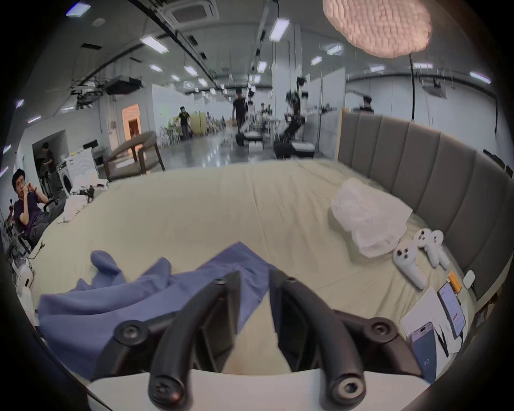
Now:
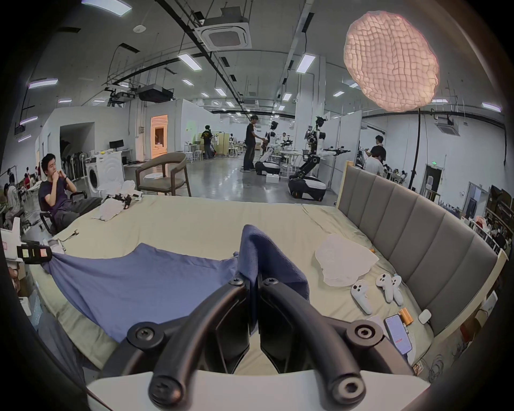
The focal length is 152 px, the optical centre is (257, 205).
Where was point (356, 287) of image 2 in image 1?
[400, 253]
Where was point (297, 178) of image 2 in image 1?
[282, 143]
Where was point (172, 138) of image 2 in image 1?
[146, 127]
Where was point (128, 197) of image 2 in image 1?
[91, 188]
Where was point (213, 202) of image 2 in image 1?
[187, 172]
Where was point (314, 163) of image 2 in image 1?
[299, 124]
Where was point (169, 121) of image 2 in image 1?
[141, 110]
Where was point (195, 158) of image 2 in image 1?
[173, 141]
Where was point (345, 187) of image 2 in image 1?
[343, 136]
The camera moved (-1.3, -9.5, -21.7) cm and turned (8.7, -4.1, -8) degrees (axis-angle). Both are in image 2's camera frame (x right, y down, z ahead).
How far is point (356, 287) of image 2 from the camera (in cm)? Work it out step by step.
In image 1: (400, 253)
Lens distortion: too large to triangulate
Estimated depth ≈ 41.5 cm
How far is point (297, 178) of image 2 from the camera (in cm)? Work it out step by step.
In image 1: (282, 143)
Lens distortion: small
Without the rotation = (282, 143) rotated by (-8.7, 4.1, 8) degrees = (298, 172)
Parallax in y = 172 - 178 = -6 px, too small to triangulate
Estimated depth ≈ 267.8 cm
